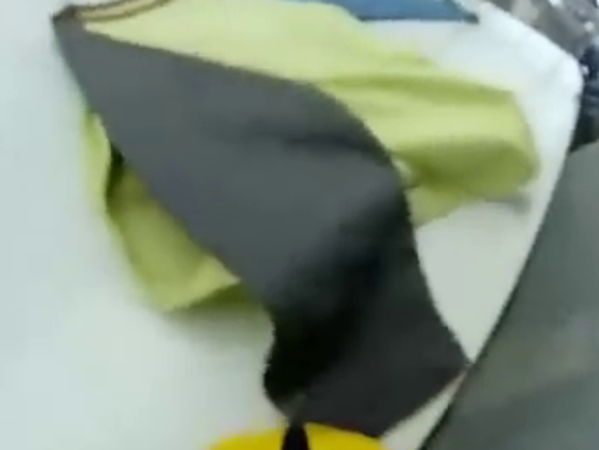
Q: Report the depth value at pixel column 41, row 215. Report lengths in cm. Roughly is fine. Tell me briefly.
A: 16 cm from the camera.
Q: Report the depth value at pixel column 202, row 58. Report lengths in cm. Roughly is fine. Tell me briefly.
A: 24 cm from the camera.
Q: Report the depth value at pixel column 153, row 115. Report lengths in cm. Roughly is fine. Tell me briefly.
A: 18 cm from the camera.
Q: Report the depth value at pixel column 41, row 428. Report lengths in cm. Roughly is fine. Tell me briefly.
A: 10 cm from the camera.
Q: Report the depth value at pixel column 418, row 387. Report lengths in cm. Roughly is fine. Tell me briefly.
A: 14 cm from the camera.
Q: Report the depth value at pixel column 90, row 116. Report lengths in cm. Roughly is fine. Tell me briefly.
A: 20 cm from the camera.
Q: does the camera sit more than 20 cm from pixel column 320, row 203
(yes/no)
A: No.
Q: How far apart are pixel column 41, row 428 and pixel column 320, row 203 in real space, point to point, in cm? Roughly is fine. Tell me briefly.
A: I get 15 cm.
